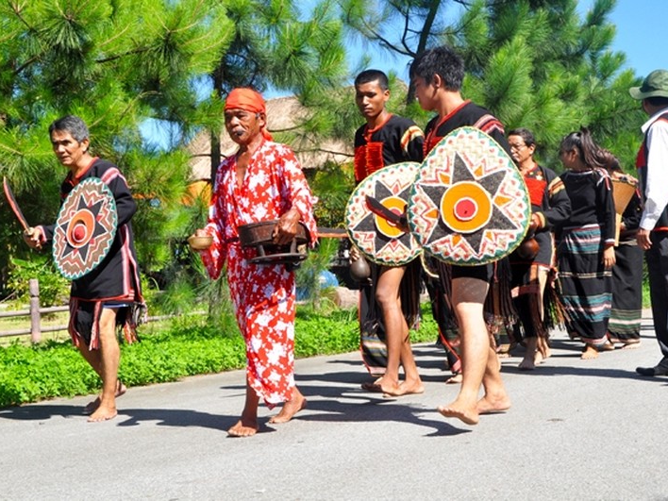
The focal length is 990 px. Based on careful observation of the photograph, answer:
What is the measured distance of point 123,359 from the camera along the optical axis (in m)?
7.69

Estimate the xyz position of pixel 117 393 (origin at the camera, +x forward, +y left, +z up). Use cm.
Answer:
(654, 143, -95)

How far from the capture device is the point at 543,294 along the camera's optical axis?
8.48 meters

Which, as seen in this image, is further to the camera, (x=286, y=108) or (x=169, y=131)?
(x=286, y=108)

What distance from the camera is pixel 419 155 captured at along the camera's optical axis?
6.26 metres

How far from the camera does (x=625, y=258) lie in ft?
32.0

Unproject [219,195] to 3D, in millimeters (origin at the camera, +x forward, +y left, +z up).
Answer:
(5463, 633, 302)

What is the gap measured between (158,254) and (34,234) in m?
3.00

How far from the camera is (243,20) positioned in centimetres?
1012

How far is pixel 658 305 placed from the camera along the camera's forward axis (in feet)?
21.8

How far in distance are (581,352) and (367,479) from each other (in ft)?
17.9

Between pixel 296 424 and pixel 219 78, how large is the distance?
19.5ft

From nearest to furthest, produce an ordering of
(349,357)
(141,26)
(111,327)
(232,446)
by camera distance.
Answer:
(232,446) → (111,327) → (141,26) → (349,357)

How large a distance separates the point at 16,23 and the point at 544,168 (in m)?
4.23

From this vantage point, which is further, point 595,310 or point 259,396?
point 595,310

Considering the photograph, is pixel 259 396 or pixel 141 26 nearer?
pixel 259 396

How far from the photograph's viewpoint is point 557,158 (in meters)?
15.2

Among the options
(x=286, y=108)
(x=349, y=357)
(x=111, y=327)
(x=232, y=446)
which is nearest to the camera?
(x=232, y=446)

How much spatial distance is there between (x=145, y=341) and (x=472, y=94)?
547 cm

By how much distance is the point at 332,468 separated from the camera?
4.19 m

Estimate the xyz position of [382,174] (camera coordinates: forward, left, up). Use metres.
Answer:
(6.05, -0.30, 0.47)

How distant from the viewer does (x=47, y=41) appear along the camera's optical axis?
729 cm

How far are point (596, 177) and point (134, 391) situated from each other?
4202mm
